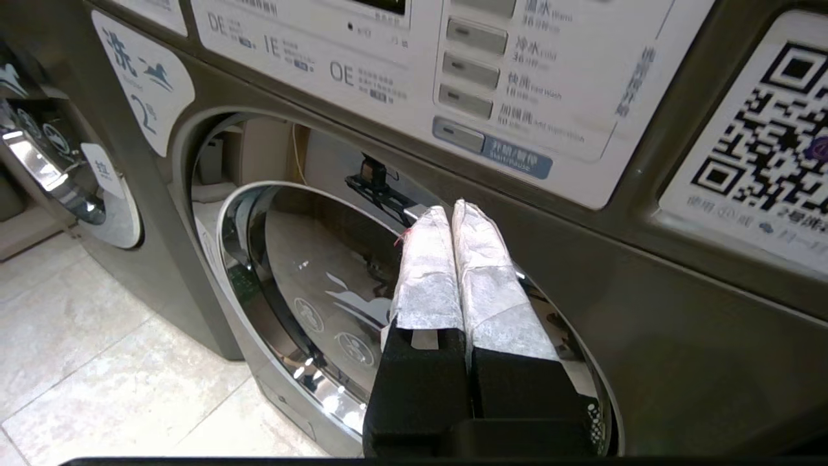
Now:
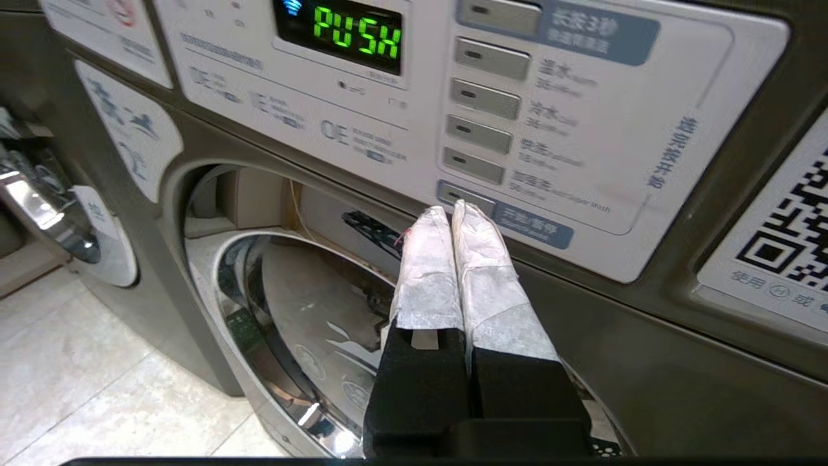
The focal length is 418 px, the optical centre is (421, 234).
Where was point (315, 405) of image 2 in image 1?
[310, 360]
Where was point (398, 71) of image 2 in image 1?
[402, 10]
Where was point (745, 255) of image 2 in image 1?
[698, 179]
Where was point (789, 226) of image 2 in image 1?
[733, 151]
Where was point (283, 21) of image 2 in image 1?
out of view
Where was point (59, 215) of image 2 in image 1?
[64, 176]
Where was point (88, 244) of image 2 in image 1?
[91, 207]
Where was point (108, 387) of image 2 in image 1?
[110, 348]
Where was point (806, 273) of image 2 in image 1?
[747, 194]
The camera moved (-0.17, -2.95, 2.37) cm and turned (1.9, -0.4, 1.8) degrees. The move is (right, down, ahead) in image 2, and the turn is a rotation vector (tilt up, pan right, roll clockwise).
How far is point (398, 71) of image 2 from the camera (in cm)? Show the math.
Same point in image 1: (402, 10)
Lens distortion: small
Without the rotation = (402, 10) rotated by (-1.9, 0.4, -1.8) degrees = (399, 28)
Disparity in y = 28 - 71 = -43 px
Pixels from centre = 28 - 234 = -206 px
Depth = (focal length * move down - pixels from centre * move ahead) / disparity = (418 * (-2.95) - (-206) * 2.37) / (-43) = (-1233.1 - (-488.22)) / (-43) = -744.88 / (-43) = 17.3 cm
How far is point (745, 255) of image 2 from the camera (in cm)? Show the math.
Same point in image 1: (698, 179)
Lens distortion: small
Without the rotation = (698, 179) rotated by (-1.9, 0.4, -1.8) degrees = (699, 184)
Disparity in y = 184 - 255 = -71 px
Pixels from centre = 184 - 234 = -50 px
Depth = (focal length * move down - pixels from centre * move ahead) / disparity = (418 * (-2.95) - (-50) * 2.37) / (-71) = (-1233.1 - (-118.5)) / (-71) = -1114.6 / (-71) = 15.7 cm
